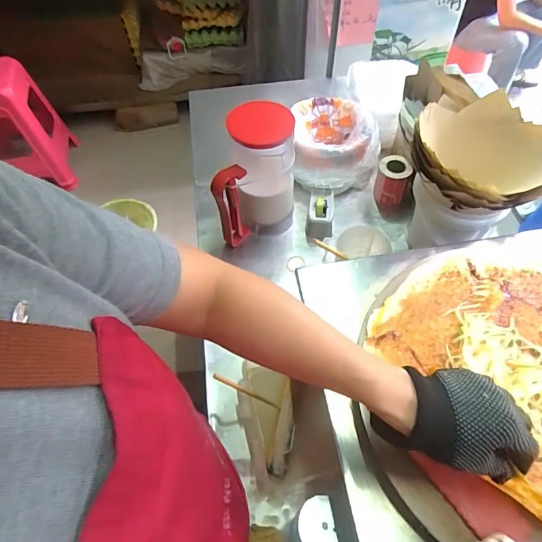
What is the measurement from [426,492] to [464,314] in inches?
8.40

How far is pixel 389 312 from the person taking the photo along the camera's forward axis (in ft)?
1.699

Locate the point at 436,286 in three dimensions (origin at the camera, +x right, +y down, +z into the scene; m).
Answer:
(0.222, 0.021, 0.534)

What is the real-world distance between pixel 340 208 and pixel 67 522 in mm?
778

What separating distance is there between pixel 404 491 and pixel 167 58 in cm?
233.9

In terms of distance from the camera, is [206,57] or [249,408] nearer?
[249,408]

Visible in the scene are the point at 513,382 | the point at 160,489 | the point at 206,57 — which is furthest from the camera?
the point at 206,57

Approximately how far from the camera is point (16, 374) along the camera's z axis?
0.208 metres

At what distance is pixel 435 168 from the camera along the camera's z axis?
59.9 cm

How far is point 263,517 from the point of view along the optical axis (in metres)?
0.586

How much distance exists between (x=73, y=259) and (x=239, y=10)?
2235mm

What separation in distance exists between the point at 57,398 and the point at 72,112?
98.80 inches

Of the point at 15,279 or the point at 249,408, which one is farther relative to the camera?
the point at 249,408

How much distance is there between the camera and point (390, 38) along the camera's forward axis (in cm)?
159.2

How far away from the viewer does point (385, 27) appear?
161.4 centimetres

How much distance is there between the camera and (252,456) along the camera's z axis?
64.3 centimetres

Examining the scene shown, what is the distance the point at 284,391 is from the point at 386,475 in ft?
0.788

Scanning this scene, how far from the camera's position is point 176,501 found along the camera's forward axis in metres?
0.270

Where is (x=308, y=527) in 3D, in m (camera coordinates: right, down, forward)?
(0.044, 0.291, 0.475)

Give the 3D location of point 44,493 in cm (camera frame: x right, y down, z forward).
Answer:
(-11.1, 10.9, 21.1)

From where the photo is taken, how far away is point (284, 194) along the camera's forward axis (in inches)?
30.98

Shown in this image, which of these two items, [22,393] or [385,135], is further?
[385,135]

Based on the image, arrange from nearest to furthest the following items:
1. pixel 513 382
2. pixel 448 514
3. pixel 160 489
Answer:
1. pixel 160 489
2. pixel 448 514
3. pixel 513 382
